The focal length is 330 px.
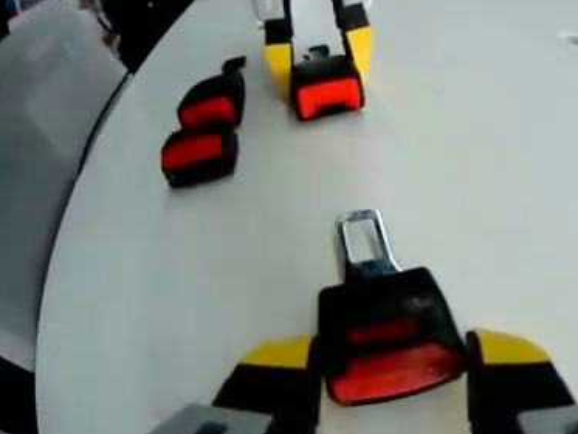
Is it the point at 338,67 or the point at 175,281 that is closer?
the point at 175,281

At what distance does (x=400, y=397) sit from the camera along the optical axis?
99mm

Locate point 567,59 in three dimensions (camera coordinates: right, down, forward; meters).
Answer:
(0.298, -0.177, 0.232)

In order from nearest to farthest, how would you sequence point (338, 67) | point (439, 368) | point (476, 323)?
point (439, 368) → point (476, 323) → point (338, 67)

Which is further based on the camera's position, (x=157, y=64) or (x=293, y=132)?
(x=157, y=64)

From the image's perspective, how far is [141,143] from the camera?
0.285 meters

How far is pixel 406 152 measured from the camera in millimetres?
194

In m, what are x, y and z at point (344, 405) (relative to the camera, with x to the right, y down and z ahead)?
(0.016, 0.068, 0.103)

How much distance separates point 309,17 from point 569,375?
0.502 m

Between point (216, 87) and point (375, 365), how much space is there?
226 mm

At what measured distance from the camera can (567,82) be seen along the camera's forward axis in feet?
0.677

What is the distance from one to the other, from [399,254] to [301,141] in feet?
0.366

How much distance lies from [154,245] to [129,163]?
0.113 m

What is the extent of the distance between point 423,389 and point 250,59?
364mm

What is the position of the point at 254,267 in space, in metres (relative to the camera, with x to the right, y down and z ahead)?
(-0.018, 0.026, 0.168)

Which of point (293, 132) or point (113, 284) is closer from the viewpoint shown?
point (113, 284)

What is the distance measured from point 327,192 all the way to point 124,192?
0.166 meters

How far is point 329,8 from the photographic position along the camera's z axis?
17.29 inches

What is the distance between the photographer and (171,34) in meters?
0.568

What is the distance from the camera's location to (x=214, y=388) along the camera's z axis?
0.435ft

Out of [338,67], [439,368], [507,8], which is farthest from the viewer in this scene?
[507,8]

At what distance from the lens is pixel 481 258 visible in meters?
0.137

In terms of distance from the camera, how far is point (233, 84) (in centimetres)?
24.4
